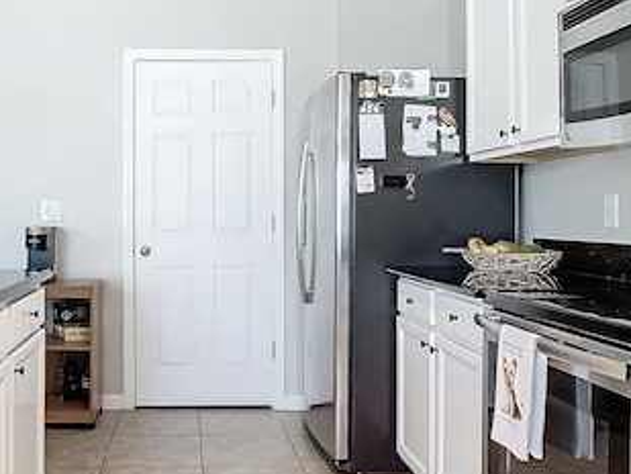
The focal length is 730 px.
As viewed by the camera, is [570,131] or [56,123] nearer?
[570,131]

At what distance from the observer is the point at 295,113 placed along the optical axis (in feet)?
14.2

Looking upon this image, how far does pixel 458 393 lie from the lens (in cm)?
255

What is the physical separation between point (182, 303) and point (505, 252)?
7.02 feet

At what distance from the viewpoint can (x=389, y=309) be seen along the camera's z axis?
128 inches

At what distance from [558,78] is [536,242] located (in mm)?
919

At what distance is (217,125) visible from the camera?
4.26 m

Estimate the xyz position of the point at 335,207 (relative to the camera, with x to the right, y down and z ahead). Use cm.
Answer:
(8, -13, 325)

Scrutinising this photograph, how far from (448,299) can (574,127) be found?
0.69 meters

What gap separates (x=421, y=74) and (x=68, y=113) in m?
2.07

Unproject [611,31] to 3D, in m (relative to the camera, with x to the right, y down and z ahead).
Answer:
(0.77, -0.55, 2.09)

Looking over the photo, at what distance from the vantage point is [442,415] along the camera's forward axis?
8.86 feet

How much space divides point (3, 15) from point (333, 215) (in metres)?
2.37

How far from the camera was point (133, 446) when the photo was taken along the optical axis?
352cm

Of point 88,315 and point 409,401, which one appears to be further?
point 88,315

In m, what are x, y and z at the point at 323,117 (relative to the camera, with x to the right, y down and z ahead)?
(0.03, -0.55, 3.40)

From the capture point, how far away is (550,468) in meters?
1.89

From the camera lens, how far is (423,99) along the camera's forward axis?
3260 millimetres

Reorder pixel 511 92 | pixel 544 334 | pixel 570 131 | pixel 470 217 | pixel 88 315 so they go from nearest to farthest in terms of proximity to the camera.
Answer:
pixel 544 334
pixel 570 131
pixel 511 92
pixel 470 217
pixel 88 315

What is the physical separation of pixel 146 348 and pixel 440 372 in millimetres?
2062

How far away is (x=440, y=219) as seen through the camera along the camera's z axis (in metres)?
3.28

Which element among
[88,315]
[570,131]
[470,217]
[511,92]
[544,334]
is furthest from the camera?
[88,315]

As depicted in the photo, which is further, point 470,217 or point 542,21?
point 470,217
